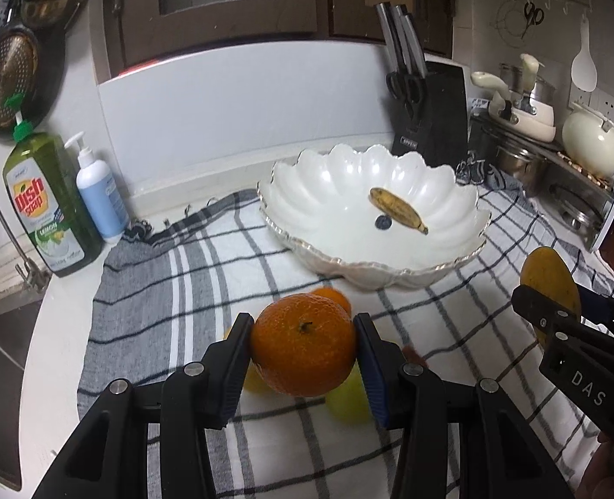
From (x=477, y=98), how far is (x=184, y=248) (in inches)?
26.56

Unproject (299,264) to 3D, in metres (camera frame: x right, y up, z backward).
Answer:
(-0.009, -0.017, -0.306)

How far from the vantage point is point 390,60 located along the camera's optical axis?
39.7cm

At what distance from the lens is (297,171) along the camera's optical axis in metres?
0.38

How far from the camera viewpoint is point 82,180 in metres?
0.27

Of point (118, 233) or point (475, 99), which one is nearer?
point (118, 233)

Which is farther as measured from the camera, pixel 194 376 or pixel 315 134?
pixel 315 134

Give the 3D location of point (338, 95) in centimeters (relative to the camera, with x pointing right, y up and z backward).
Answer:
(5.7, 27.6, -41.9)

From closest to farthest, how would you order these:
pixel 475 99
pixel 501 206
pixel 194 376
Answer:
1. pixel 194 376
2. pixel 501 206
3. pixel 475 99

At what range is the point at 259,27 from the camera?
1.039 feet

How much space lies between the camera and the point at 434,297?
26.1 centimetres

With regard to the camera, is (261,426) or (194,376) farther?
(261,426)

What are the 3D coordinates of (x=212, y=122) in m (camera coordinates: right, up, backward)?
(-0.151, 0.204, -0.375)

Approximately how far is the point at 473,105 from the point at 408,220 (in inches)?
15.28

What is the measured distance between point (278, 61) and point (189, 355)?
42.5cm

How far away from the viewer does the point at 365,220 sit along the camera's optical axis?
36.1 cm

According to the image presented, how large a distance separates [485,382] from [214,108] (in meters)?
0.45

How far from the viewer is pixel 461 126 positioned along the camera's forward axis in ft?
1.33

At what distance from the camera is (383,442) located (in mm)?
157

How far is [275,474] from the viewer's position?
14.1 cm

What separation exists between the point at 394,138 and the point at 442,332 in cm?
38.3

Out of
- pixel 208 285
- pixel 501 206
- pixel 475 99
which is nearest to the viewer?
pixel 208 285

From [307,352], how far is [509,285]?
309 millimetres
